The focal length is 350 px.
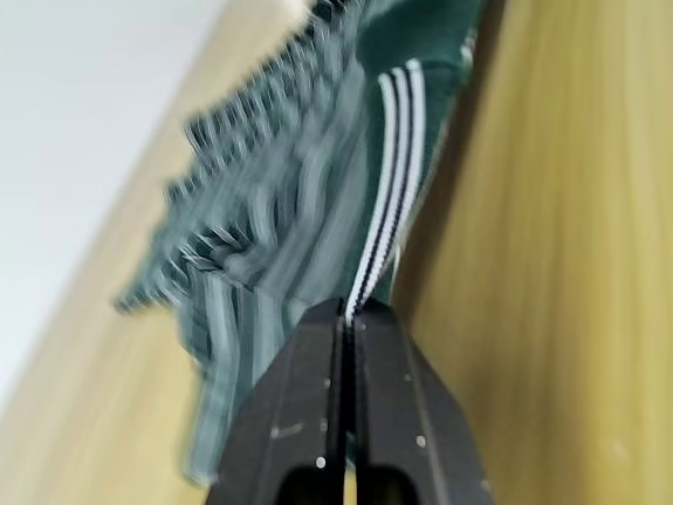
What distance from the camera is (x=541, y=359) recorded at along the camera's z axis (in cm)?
9.6

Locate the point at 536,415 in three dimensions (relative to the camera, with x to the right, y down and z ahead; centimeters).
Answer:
(5.2, 4.3, 9.1)

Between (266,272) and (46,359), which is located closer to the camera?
(266,272)

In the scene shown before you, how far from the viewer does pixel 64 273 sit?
612 mm

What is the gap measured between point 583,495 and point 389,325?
5.9cm

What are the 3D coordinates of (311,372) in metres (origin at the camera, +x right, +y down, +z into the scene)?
(-0.005, 0.022, 0.066)

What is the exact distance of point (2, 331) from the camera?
0.556m

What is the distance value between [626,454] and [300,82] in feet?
0.947

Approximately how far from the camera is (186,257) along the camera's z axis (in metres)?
0.270

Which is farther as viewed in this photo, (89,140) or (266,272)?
(89,140)

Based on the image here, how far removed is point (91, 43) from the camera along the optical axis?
2.025 ft

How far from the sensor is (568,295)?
0.324ft

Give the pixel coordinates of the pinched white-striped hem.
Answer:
(373, 241)

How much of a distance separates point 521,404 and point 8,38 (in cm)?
79.4

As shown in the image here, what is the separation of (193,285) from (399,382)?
0.203 m

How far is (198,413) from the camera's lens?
18.0 centimetres

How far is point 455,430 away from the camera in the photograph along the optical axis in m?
0.056
